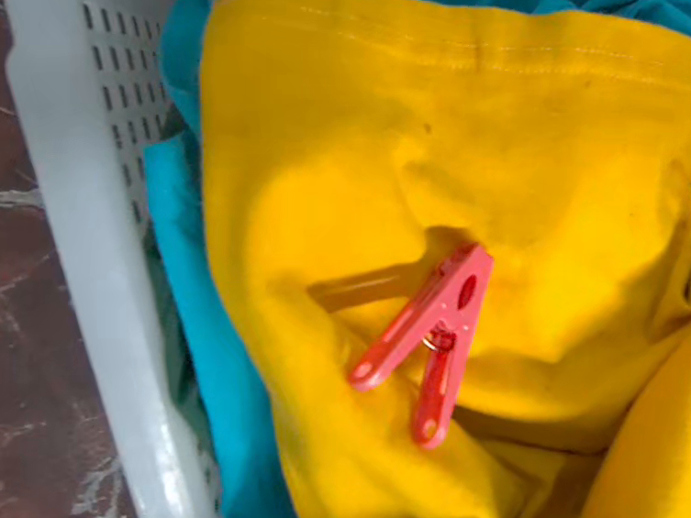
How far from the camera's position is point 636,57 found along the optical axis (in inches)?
7.60

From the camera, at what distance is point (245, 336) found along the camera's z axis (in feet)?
0.557

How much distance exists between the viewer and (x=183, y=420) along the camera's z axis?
7.68 inches

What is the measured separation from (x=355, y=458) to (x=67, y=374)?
158 mm

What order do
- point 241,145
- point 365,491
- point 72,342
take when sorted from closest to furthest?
point 241,145
point 365,491
point 72,342

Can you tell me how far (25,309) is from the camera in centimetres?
27.5

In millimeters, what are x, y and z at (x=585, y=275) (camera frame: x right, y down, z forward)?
(80, 5, 195)

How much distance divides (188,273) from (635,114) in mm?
147

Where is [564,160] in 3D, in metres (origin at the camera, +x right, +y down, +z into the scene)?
(0.071, -0.030, 0.189)

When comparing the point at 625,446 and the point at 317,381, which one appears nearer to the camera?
the point at 317,381

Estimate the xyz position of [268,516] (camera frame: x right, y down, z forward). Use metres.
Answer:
(-0.023, 0.078, 0.214)

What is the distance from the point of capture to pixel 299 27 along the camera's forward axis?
180 millimetres

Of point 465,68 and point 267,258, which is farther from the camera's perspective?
point 465,68

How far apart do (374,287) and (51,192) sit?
0.087 metres

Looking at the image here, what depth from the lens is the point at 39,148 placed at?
0.166m

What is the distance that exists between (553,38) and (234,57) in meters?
0.103

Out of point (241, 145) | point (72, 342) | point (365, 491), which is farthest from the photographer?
point (72, 342)

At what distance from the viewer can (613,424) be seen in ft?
0.658

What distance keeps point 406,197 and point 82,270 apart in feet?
0.291

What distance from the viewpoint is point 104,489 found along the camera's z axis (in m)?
0.299

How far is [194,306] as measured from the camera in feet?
0.600

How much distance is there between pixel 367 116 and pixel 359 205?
0.025 meters

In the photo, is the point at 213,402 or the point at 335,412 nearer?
the point at 335,412
